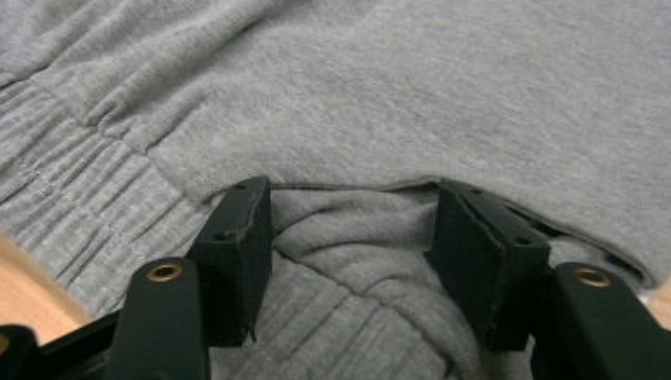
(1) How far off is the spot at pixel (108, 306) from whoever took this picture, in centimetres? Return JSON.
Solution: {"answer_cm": 9.6}
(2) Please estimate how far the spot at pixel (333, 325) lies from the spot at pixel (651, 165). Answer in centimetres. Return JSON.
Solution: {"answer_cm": 11.0}
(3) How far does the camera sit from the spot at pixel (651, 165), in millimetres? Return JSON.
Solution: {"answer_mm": 120}
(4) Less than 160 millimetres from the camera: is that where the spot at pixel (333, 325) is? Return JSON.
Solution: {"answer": true}
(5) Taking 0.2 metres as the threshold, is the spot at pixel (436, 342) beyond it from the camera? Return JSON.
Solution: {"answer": false}
